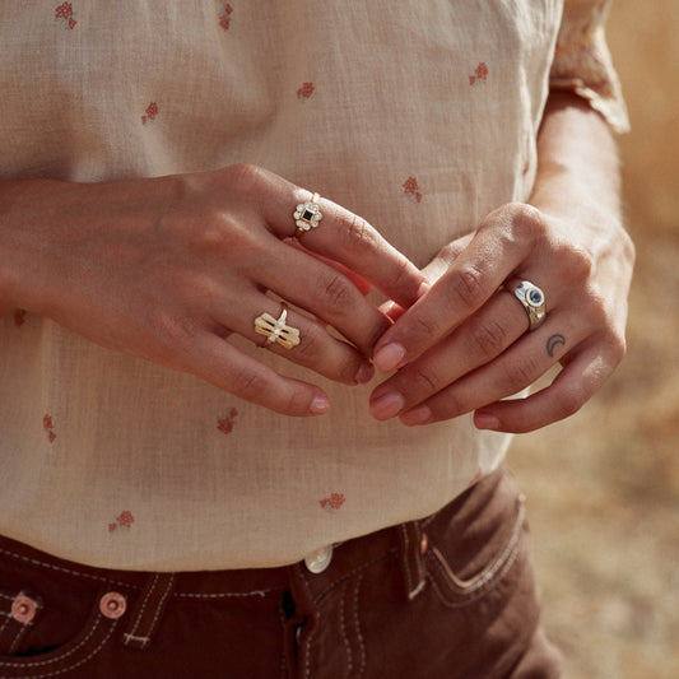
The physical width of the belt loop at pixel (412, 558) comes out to 11 mm.
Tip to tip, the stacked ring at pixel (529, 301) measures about 22 mm.
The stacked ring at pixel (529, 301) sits 623 mm from the camera.
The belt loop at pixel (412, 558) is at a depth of 697 mm.
